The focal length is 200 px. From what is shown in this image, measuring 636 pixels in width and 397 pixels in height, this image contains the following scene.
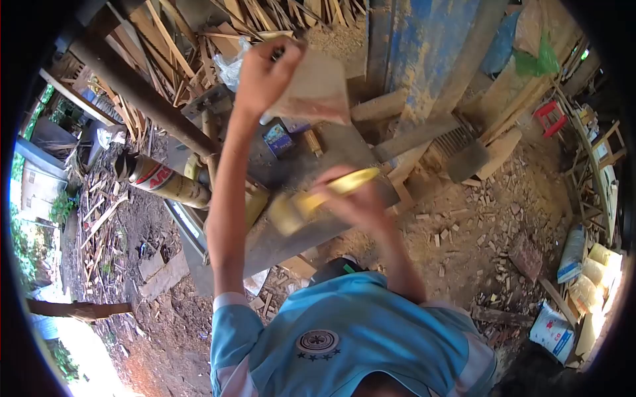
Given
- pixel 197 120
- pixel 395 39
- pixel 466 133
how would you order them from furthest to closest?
pixel 466 133 > pixel 395 39 > pixel 197 120

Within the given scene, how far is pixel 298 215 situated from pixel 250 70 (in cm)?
21.7

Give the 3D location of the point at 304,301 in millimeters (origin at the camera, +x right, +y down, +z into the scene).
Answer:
(-36, 204, 393)

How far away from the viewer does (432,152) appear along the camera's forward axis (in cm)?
81.6

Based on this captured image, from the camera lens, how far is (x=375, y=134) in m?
0.914

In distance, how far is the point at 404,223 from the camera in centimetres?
124.7

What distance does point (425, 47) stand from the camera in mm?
316

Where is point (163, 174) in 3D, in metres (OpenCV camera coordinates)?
(-0.328, -0.063, 0.325)

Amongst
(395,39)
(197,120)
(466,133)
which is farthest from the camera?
(466,133)

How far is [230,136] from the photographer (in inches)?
7.94

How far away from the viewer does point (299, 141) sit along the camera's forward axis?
1.703 feet

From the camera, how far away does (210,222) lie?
24.0cm

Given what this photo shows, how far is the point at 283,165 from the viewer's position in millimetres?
515

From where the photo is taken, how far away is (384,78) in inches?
24.58

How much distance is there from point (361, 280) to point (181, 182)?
1.526ft

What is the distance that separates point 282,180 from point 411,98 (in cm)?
43.9

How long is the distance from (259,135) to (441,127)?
529 millimetres

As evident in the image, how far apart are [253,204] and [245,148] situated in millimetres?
222

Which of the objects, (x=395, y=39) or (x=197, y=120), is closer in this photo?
(x=197, y=120)

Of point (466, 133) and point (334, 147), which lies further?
point (466, 133)

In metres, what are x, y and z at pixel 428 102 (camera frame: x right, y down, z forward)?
(0.281, -0.273, 0.436)

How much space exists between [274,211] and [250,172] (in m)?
0.239
